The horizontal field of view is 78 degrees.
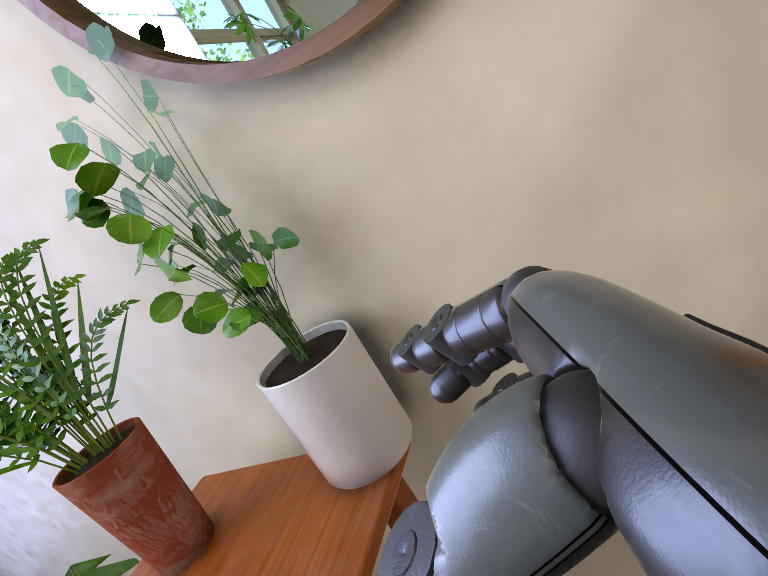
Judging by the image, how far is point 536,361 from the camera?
10.4 centimetres

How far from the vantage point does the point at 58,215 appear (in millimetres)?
769

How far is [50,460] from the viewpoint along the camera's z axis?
46.13 inches

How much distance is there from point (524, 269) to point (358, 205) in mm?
494

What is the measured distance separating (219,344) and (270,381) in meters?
0.206

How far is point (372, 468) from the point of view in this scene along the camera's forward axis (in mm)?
627

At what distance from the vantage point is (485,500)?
83mm

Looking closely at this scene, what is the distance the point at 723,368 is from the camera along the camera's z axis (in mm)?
66

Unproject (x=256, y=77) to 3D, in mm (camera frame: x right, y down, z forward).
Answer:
(-142, -234, 523)

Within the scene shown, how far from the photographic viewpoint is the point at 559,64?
18.83 inches

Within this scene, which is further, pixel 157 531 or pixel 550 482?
pixel 157 531

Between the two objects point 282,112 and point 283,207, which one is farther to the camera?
point 283,207

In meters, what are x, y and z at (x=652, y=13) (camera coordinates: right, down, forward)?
(0.250, -0.256, 0.439)

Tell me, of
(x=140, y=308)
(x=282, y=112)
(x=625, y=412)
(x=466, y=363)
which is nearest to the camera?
(x=625, y=412)

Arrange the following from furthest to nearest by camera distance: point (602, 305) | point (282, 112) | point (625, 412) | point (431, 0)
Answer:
point (282, 112) > point (431, 0) > point (602, 305) > point (625, 412)

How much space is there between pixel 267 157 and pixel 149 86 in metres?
0.152

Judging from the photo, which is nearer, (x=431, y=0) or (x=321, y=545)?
(x=431, y=0)

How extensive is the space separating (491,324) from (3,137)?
34.65 inches

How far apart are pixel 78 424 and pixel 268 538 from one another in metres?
0.307

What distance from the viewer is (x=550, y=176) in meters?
0.532

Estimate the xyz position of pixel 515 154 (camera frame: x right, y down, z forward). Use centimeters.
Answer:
(14.8, -15.0, 53.1)

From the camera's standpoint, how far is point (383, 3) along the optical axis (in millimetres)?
455

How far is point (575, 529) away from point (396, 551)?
42mm
